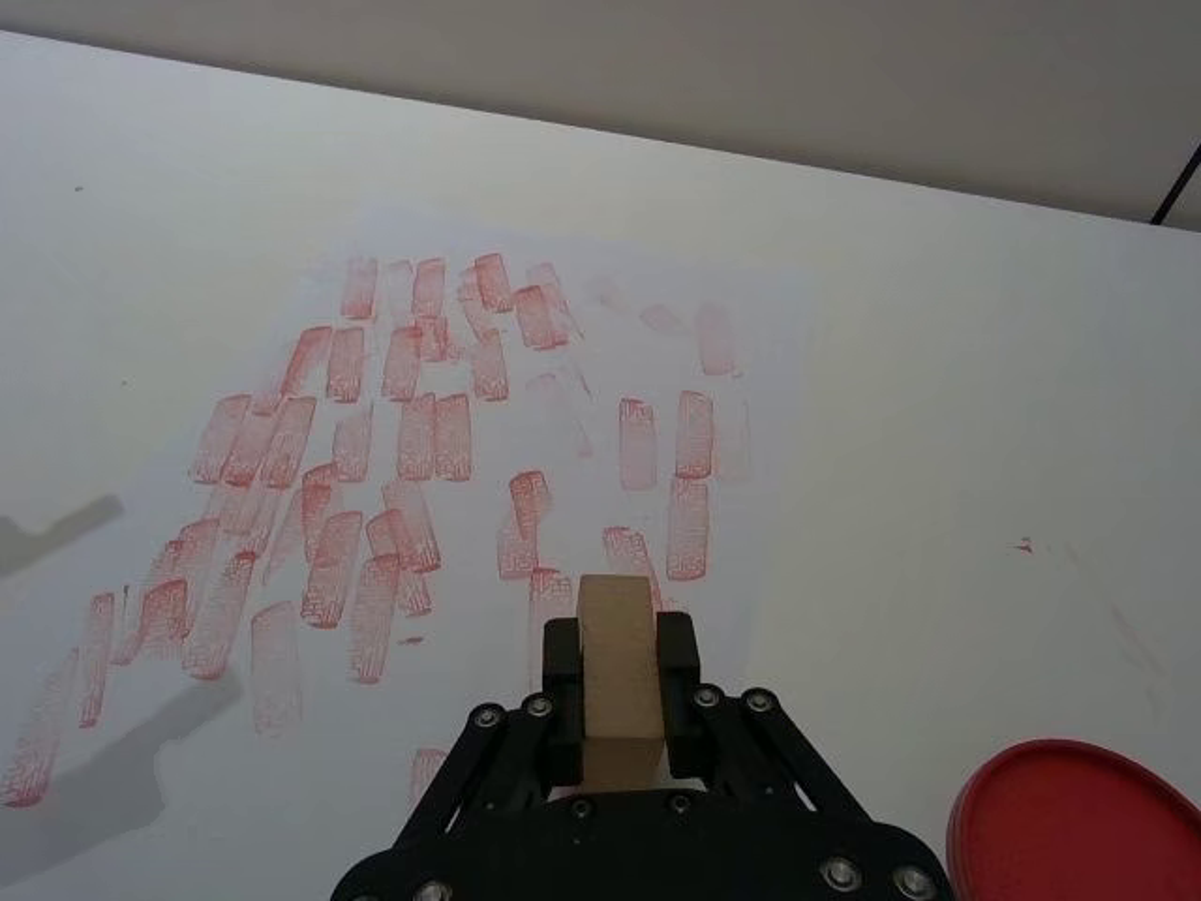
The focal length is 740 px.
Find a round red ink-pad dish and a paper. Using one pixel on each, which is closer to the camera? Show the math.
Round red ink-pad dish: pixel (1061, 821), depth ≈ 18.2 cm
Paper: pixel (481, 417), depth ≈ 27.5 cm
Depths: 18.2 < 27.5
Answer: round red ink-pad dish
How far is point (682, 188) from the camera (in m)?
0.364
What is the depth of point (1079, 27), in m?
0.313
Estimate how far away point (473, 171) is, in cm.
37.6
